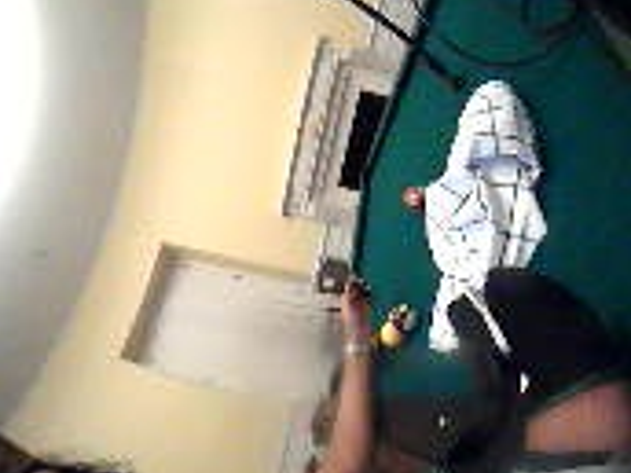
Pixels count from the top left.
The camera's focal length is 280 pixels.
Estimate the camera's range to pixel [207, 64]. 2.71 metres.
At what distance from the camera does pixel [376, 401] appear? 0.52 metres.
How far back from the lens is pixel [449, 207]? 0.36 metres.
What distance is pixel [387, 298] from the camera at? 0.77 metres.
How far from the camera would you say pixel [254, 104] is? 2.80 metres.
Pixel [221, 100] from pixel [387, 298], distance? 2.86 metres.
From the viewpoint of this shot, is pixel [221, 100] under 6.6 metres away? Yes.
